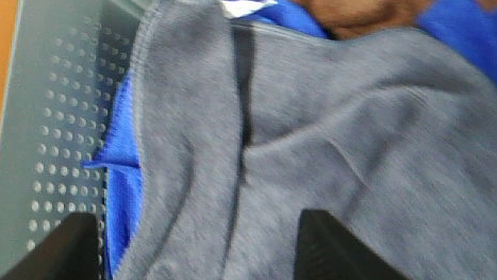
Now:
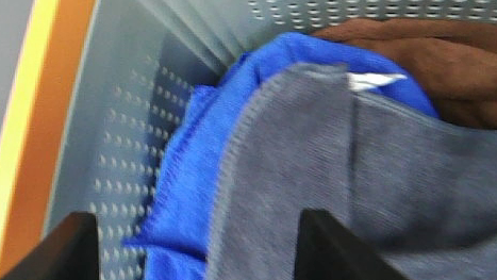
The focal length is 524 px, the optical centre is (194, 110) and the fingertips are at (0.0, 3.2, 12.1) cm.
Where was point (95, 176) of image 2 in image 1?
[44, 107]
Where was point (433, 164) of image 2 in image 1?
[316, 72]
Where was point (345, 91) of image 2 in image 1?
[220, 15]
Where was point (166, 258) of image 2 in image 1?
[121, 176]
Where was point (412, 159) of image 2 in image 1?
[299, 71]
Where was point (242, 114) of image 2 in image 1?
[139, 39]
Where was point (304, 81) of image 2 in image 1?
[179, 7]
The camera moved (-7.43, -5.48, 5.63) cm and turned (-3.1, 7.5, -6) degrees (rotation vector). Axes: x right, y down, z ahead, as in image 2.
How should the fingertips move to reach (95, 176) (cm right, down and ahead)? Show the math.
Same point in image 1: (44, 107)
Lens distortion: small
With the camera's turn undone = (44, 107) rotated by (3.1, -7.5, 6) degrees = (-31, 58)
Disparity in x = -31 - 95 = -126 px
Pixels from centre = -31 - 194 = -225 px
Depth = (focal length * move right - pixels from centre * move ahead) / disparity = (524 * (-7.43) - (-225) * 5.63) / (-126) = (-3893.32 - (-1266.75)) / (-126) = -2626.57 / (-126) = 20.8 cm
Right of the camera = (x - centre x) * depth / focal length = (95 - 194) * 20.8 / 524 = -3.9 cm
Down from the camera = (y - centre y) * depth / focal length = (176 - 110) * 20.8 / 524 = 2.6 cm
Offset = (right, down, depth) - fingertips = (-3.9, 2.6, 20.8) - (0.0, 3.2, 12.1) = (-3.9, -0.6, 8.7) cm
Would closing now pinch that exact spot? no
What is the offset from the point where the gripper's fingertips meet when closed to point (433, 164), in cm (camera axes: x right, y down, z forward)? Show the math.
Same point in image 1: (316, 72)
Lens distortion: small
With the camera's turn undone = (316, 72) rotated by (3.1, -7.5, 6) degrees = (251, 54)
Disparity in x = 251 - 433 = -182 px
Pixels from centre = 251 - 194 = 57 px
Depth = (focal length * move right - pixels from centre * move ahead) / disparity = (524 * (-7.43) - 57 * 5.63) / (-182) = (-3893.32 - 320.91) / (-182) = -4214.23 / (-182) = 23.2 cm
Right of the camera ~ 10.4 cm
Down from the camera ~ 2.3 cm
Offset = (right, down, depth) - fingertips = (10.4, 2.3, 23.2) - (0.0, 3.2, 12.1) = (10.4, -0.9, 11.1) cm
Would closing now pinch that exact spot? no
